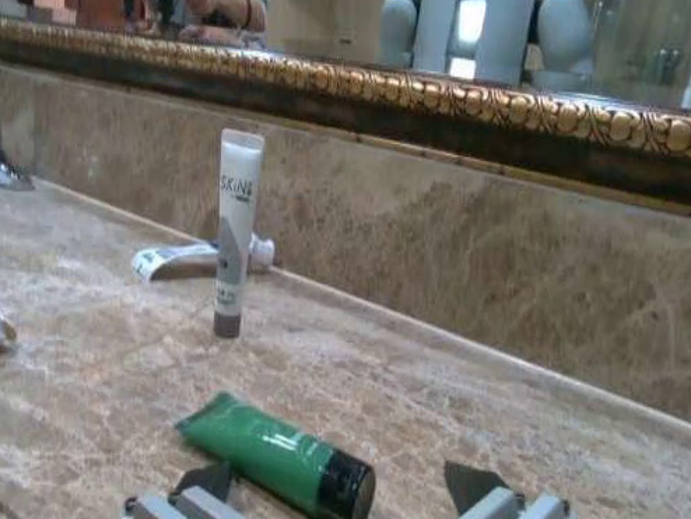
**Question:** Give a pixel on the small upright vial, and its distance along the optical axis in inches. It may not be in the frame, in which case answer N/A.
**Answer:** (235,227), 13.2 inches

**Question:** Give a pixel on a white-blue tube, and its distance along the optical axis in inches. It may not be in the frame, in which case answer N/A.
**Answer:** (197,256), 18.2 inches

